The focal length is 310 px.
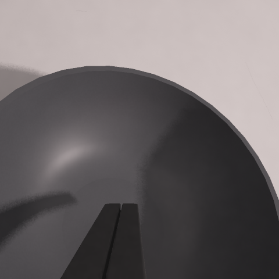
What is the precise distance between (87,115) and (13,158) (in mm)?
41

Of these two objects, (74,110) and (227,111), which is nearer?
(74,110)

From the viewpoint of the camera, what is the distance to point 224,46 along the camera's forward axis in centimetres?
26.6

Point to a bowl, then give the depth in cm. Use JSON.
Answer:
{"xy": [115, 156], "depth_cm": 16.5}

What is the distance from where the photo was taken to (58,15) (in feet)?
0.710

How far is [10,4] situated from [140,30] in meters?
0.092

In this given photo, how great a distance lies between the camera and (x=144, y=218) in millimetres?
155

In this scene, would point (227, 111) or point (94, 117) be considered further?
point (227, 111)

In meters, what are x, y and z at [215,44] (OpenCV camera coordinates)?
(0.065, -0.082, 0.263)

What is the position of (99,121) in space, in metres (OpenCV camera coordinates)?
(-0.020, -0.009, 0.158)

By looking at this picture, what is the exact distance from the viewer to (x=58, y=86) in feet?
0.442

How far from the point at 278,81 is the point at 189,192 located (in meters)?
0.161

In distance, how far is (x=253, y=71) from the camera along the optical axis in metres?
0.261

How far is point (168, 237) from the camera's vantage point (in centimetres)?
15.3

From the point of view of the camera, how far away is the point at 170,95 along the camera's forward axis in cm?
15.6

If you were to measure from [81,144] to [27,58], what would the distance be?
7.2 cm

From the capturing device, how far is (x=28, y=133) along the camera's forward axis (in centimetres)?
13.5
